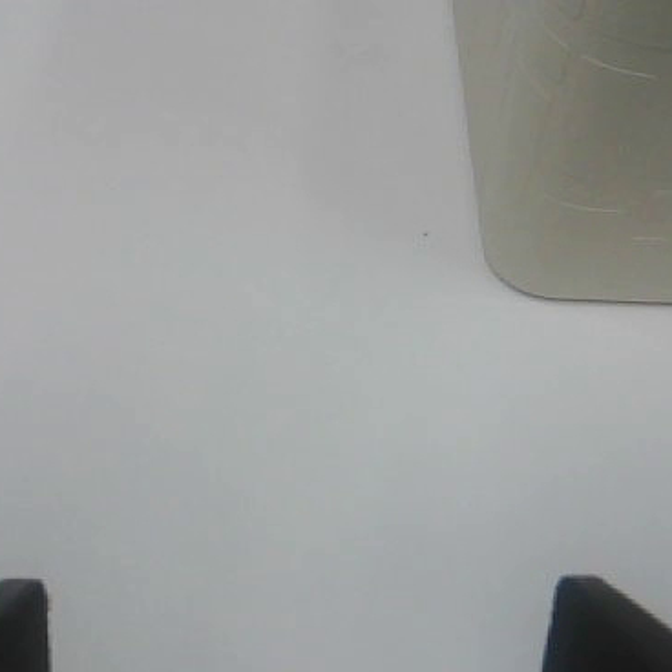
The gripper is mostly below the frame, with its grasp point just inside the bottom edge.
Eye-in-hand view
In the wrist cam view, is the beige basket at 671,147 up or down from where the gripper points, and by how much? That's 0.04 metres up, gripper frame.
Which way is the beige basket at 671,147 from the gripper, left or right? From what I can see, right.
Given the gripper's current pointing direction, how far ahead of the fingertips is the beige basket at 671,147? That'd be 0.25 metres.
